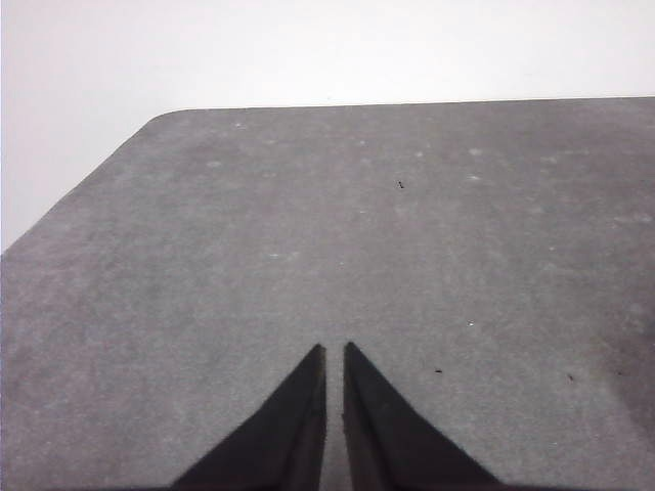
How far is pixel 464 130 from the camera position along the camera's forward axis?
1.982 feet

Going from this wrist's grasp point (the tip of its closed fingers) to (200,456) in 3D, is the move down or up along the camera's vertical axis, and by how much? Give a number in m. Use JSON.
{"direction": "down", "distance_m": 0.074}

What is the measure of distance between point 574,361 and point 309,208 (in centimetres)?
25.8

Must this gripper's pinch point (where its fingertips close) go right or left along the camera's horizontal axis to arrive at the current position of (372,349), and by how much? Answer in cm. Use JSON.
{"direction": "right", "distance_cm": 2.2}

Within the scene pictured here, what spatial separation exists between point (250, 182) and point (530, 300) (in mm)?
303

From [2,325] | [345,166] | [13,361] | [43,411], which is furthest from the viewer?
[345,166]

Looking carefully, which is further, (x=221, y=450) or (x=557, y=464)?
(x=557, y=464)

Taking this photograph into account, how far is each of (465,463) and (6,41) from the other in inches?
32.52

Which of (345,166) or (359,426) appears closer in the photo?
(359,426)

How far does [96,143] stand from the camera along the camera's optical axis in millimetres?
740

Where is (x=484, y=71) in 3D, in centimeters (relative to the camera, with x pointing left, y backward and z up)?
(-21.9, -68.4, 25.7)

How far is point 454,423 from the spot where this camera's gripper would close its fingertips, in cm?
14.5

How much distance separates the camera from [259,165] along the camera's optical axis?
53.4 cm

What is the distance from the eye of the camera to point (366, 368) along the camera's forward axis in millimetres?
107

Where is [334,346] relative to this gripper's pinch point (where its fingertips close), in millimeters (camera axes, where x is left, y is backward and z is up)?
(2, -165, -32)

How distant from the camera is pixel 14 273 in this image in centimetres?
36.8

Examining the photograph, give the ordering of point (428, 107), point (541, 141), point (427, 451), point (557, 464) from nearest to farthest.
1. point (427, 451)
2. point (557, 464)
3. point (541, 141)
4. point (428, 107)

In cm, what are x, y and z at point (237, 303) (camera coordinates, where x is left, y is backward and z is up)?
(6.9, -32.7, -4.0)

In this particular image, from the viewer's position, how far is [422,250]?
37.4cm

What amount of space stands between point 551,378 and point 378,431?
8.58 inches

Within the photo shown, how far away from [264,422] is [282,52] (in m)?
0.667

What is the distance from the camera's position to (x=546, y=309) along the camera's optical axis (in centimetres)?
31.0

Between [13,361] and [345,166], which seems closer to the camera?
[13,361]

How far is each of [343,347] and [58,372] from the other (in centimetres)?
17.1

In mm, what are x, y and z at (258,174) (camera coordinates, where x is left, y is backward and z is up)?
(85, -512, 79)

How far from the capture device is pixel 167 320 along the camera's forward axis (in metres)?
0.314

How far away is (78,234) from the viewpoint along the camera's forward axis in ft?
1.360
